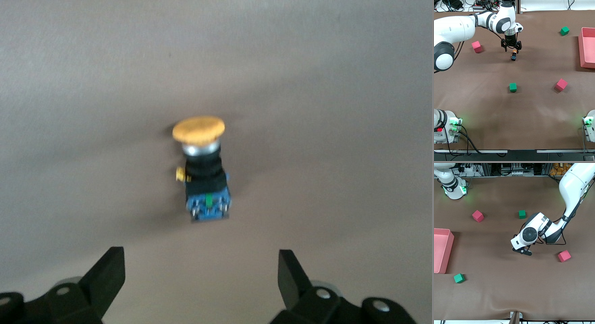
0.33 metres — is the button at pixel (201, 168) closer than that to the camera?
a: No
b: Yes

b: Yes

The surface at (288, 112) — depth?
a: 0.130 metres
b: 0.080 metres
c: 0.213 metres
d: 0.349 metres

c: 0.213 metres

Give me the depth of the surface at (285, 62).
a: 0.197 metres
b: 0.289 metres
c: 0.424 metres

a: 0.197 metres

